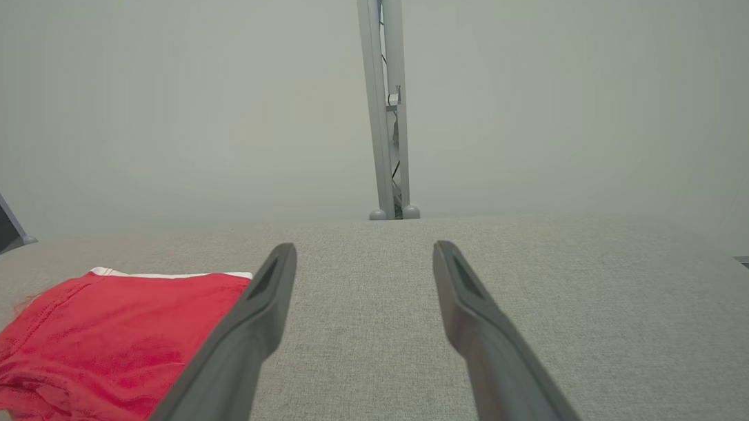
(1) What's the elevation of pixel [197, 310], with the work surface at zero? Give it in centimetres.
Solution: 3.6
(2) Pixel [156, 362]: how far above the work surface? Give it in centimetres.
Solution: 3.1
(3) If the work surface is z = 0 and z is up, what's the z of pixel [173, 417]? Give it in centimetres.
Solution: 16.4
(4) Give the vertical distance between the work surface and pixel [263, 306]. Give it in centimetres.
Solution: 16.2
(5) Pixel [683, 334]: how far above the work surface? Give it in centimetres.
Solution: 0.0
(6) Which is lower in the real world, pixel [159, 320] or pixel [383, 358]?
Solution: pixel [383, 358]
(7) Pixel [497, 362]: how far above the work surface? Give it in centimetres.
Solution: 15.7
